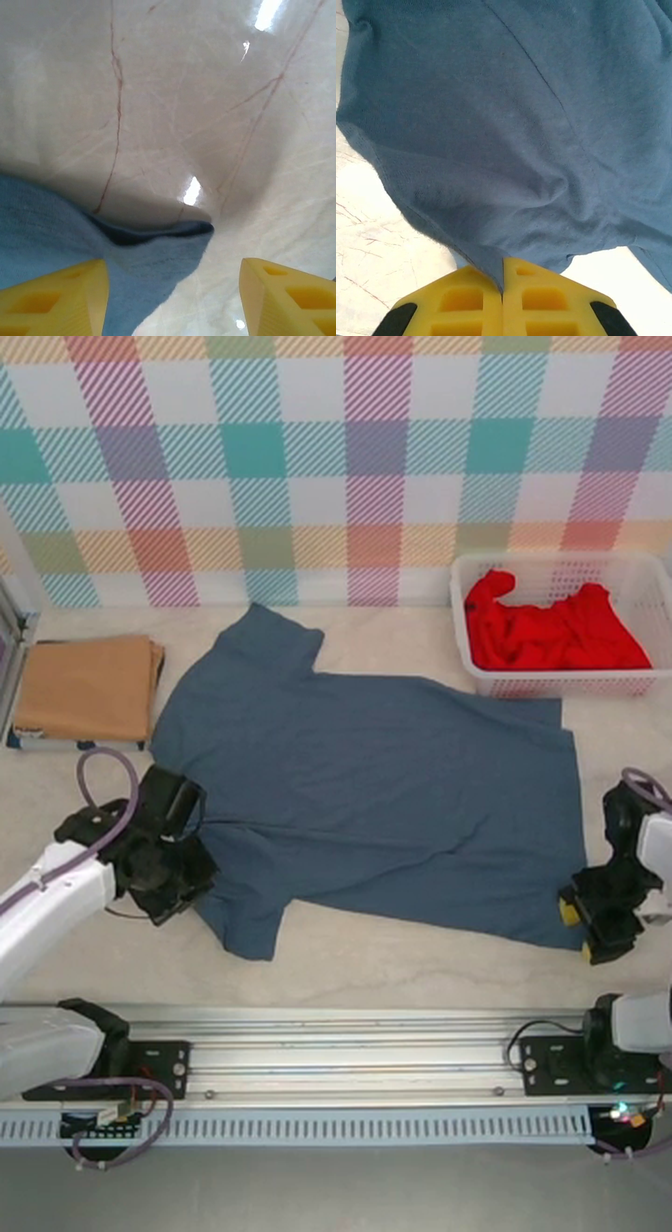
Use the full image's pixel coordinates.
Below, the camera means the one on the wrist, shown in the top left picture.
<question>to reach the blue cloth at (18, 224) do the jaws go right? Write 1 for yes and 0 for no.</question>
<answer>0</answer>
